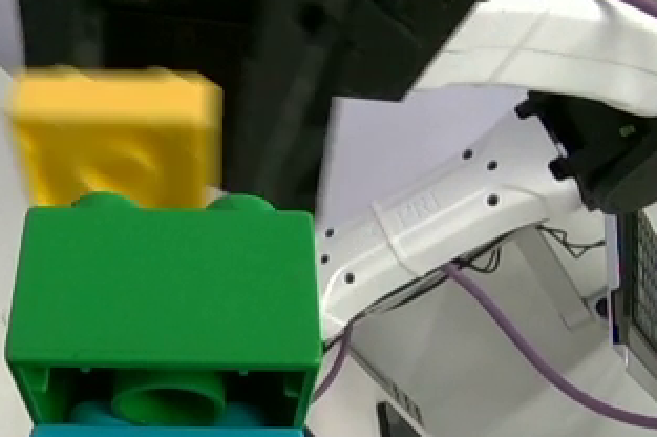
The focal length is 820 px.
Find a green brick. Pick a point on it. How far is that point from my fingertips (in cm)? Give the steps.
Where the fingertips would meet: at (178, 420), depth ≈ 14.9 cm
Green brick: at (183, 307), depth ≈ 7.8 cm
Forward = object depth - fingertip depth = 7.8 - 14.9 = -7.1 cm
Right of the fingertips ≈ 0.3 cm
Down from the fingertips ≈ -1.9 cm
Straight-line distance = sqrt(forward^2 + right^2 + down^2) = sqrt((-7.1)^2 + 0.3^2 + (-1.9)^2) = 7.4 cm
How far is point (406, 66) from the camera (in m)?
0.306
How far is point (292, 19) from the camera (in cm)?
17.2
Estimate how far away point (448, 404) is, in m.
1.229
